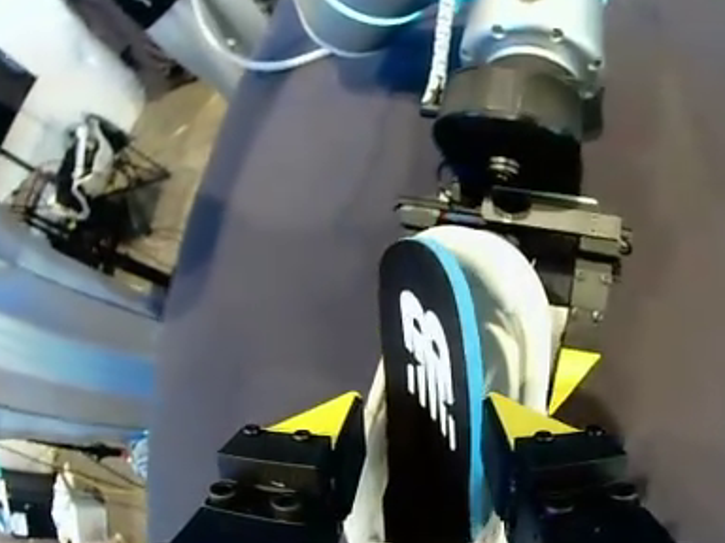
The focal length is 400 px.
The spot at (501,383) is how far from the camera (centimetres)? Roughly 13.4 centimetres.
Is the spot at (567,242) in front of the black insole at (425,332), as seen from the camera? Nope.
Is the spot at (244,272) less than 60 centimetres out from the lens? Yep.
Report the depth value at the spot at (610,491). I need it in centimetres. Roughly 6.4 centimetres.
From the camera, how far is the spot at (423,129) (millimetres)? Roughly 314 millimetres.
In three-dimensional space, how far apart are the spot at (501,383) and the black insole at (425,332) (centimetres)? Roughly 3.4 centimetres.
